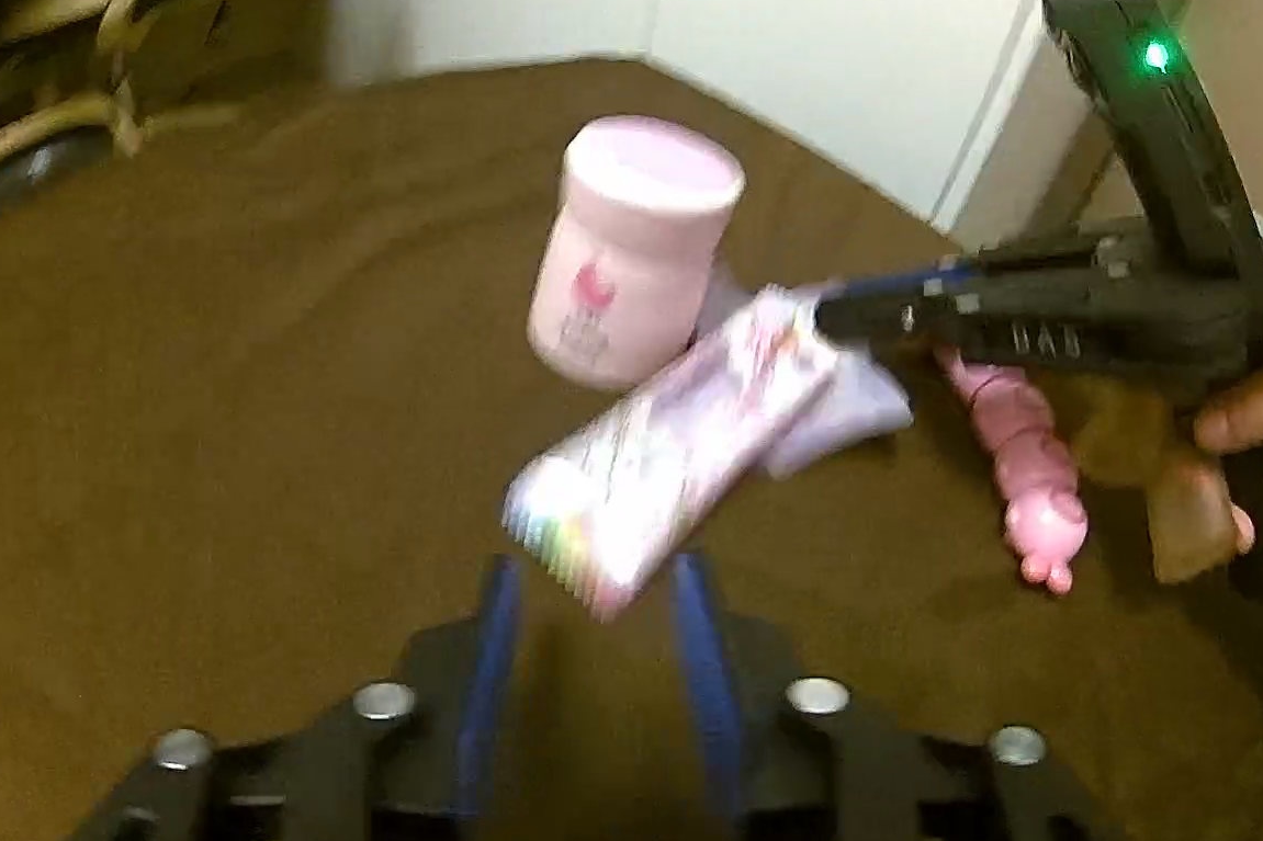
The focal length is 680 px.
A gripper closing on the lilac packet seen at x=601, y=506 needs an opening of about 0.037 meters.
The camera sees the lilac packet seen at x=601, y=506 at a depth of 0.169 meters.
